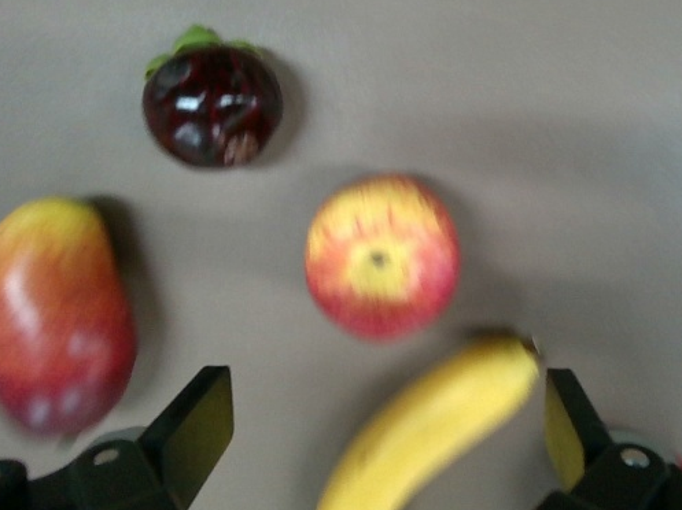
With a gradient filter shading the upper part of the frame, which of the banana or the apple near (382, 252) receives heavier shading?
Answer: the apple
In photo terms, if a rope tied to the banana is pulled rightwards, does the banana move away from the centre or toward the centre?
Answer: away from the centre
